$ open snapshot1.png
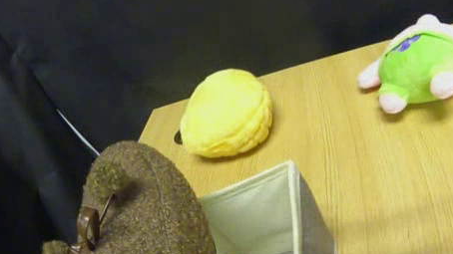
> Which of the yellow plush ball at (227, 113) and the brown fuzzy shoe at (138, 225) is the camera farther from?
yellow plush ball
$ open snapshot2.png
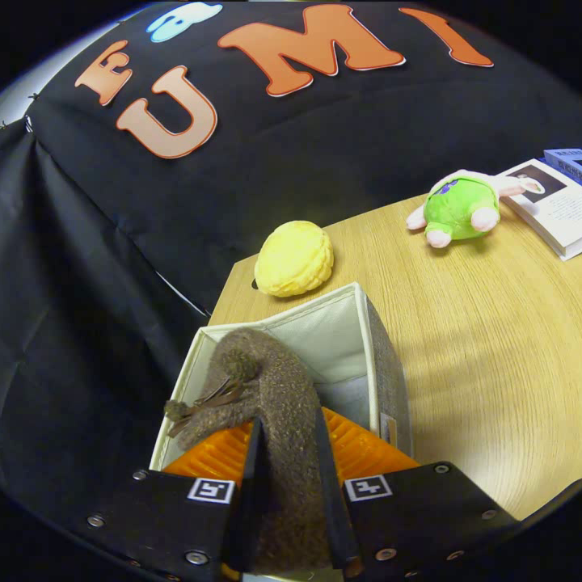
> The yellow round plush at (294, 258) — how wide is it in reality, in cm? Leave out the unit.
14.1
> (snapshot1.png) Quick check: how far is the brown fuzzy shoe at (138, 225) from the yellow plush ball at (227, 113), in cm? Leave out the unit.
36.9
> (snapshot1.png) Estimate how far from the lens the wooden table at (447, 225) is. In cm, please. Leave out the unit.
26.2
